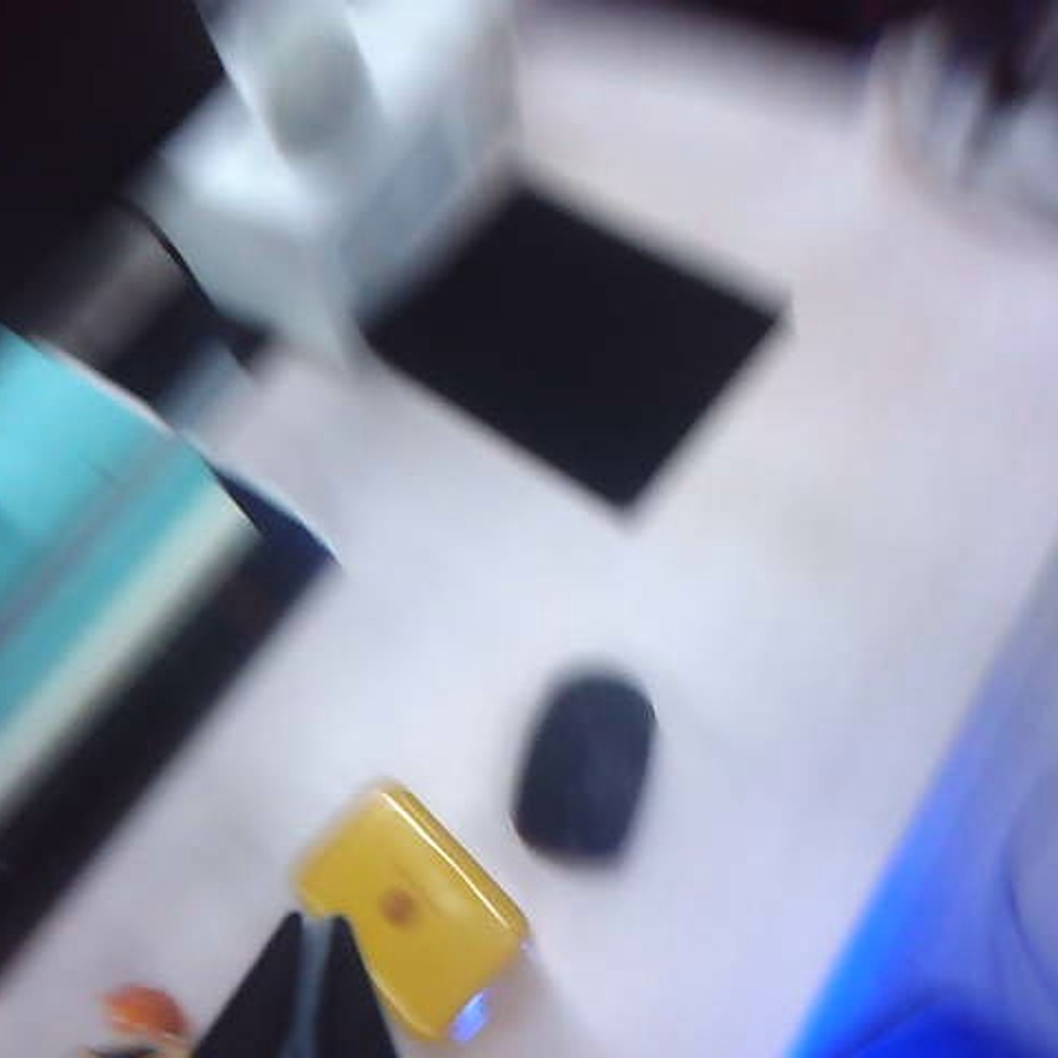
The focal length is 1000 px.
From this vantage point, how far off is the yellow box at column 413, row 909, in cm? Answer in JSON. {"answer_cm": 37.2}
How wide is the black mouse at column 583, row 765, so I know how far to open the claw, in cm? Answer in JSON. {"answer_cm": 6.2}
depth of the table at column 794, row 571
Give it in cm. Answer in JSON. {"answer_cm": 54.5}
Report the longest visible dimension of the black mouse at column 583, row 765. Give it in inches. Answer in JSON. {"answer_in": 3.9}
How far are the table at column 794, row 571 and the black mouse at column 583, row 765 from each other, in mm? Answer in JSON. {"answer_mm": 161}
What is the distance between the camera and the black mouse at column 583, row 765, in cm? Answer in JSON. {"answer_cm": 50.1}
